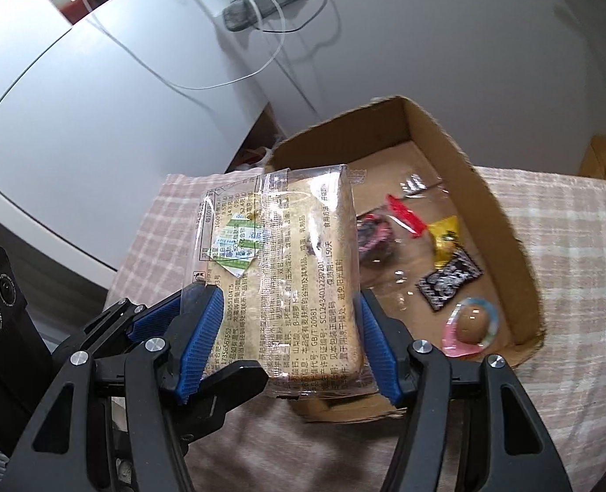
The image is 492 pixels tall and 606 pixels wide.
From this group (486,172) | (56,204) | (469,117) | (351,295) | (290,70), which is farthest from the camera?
(290,70)

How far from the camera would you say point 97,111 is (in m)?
0.34

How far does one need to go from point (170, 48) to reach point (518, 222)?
0.67m

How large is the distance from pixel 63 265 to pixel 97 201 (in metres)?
0.13

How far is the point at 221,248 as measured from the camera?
14.7 cm

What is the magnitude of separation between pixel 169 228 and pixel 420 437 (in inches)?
17.02

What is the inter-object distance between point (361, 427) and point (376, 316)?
13.9cm

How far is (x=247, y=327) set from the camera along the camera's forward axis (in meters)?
0.12

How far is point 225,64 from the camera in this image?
558 millimetres

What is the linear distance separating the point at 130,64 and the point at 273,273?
1.745 ft

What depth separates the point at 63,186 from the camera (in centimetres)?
31.4

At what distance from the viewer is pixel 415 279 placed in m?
0.21

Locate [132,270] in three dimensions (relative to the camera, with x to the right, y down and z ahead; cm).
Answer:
(-28.9, 4.7, 39.4)

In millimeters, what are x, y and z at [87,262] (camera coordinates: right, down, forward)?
(-381, 39, 369)

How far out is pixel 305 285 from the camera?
0.12 metres

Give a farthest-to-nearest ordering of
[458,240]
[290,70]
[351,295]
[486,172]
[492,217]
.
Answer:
[290,70] > [486,172] > [458,240] > [492,217] > [351,295]

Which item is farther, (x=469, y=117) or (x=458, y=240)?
(x=469, y=117)

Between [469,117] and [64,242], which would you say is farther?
[469,117]

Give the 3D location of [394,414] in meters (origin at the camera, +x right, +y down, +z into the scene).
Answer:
(0.050, 0.091, 0.119)

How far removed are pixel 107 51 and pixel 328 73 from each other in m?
0.51

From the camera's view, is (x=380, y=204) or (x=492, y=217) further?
(x=380, y=204)

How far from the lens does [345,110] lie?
66.0cm

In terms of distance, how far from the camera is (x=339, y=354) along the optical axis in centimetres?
10.7
